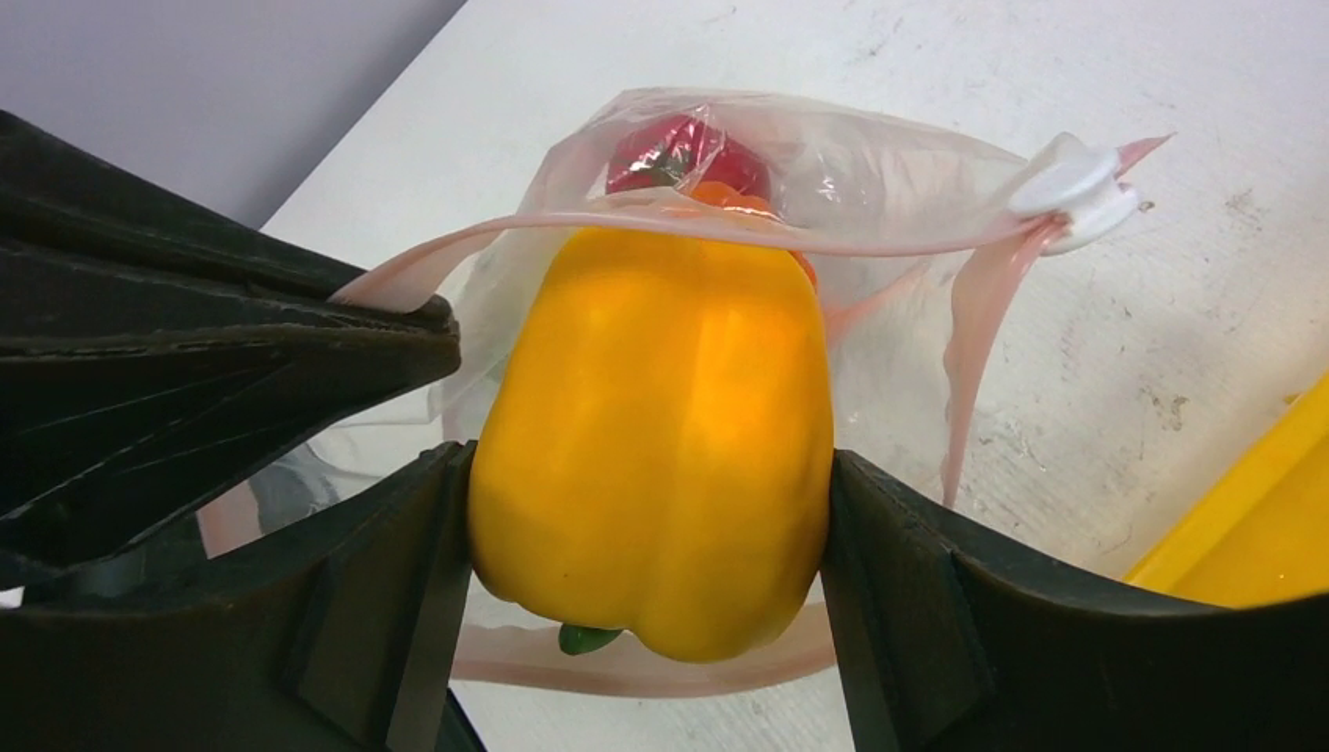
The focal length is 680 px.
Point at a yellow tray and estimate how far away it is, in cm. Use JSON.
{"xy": [1243, 555], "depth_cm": 26.4}
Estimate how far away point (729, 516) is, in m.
0.116
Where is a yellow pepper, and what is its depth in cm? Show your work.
Location: (652, 466)
Opposite edges: (630, 630), (686, 239)
Size in pixels = sqrt((686 - 630)^2 + (630 - 239)^2) = 395 px
True size: about 7.1 cm
Distance = focal length * true size / size in pixels = 680 * 7.1 / 395 = 12.2 cm
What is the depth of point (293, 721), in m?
0.071
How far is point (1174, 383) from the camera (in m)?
0.289
